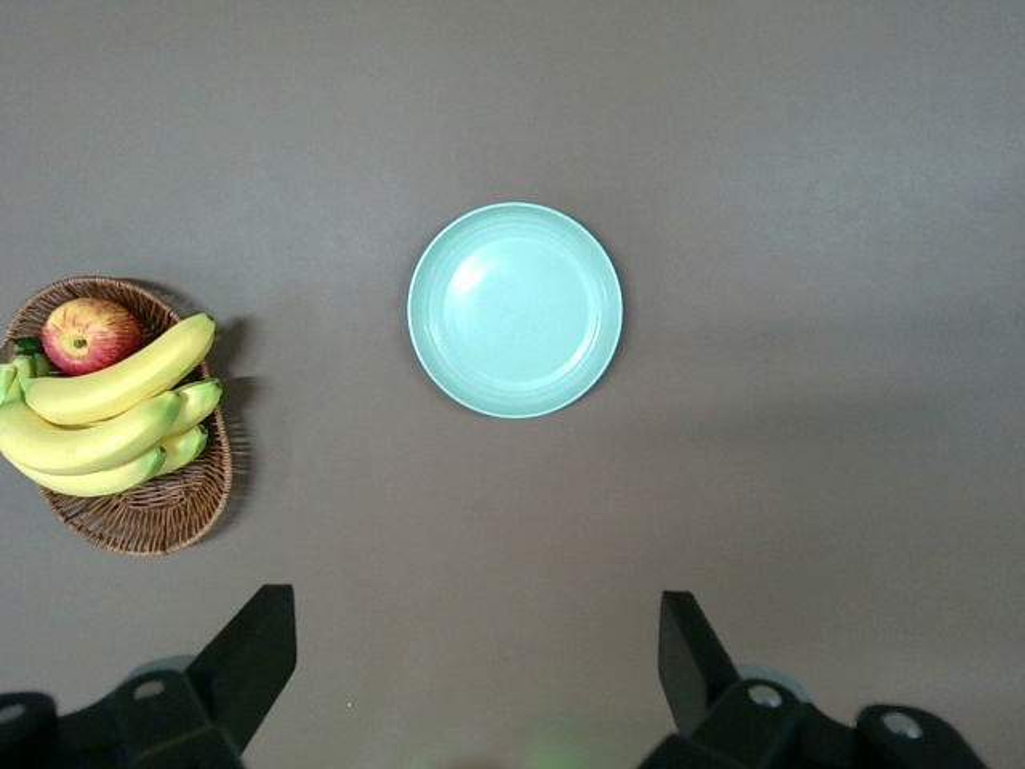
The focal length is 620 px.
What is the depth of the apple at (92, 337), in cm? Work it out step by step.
True size ≈ 6.3 cm
Edges: (73, 300), (106, 365)
Apparent size = sqrt((106 - 73)^2 + (365 - 300)^2) = 73 px
Distance = focal length * true size / apparent size = 620 * 6.3 / 73 = 53.5 cm
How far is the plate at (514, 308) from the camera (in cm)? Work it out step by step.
True size ≈ 19.9 cm
Edges: (514, 202), (514, 417)
Apparent size = 417 - 202 = 215 px
Distance = focal length * true size / apparent size = 620 * 19.9 / 215 = 57.4 cm
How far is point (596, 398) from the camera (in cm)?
61.2
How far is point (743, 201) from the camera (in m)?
0.573
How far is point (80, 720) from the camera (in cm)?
10.4
